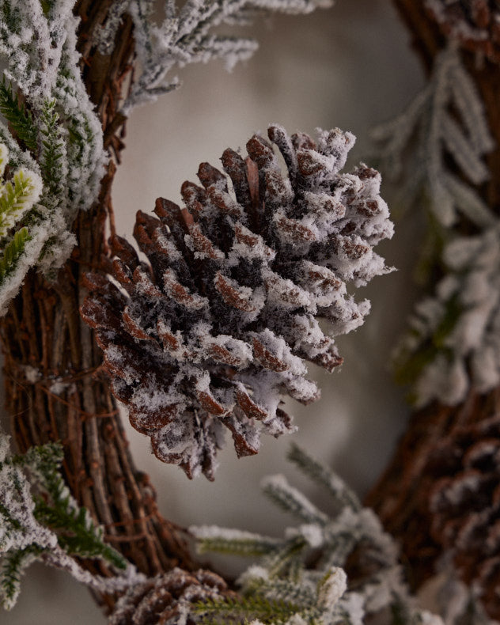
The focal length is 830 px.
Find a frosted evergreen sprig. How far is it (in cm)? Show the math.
Position in the image: (442, 145)
Edge pixels: (437, 54), (445, 225)
Size in the image = √((445 − 437)² + (225 − 54)²) = 171 px
Actual size ≈ 4.8 cm
Depth = focal length × actual size ÷ size in the image = 830 × 4.8 ÷ 171 = 23.3 cm
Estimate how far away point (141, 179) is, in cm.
18.8
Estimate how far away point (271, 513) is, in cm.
22.4
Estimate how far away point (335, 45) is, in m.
0.228
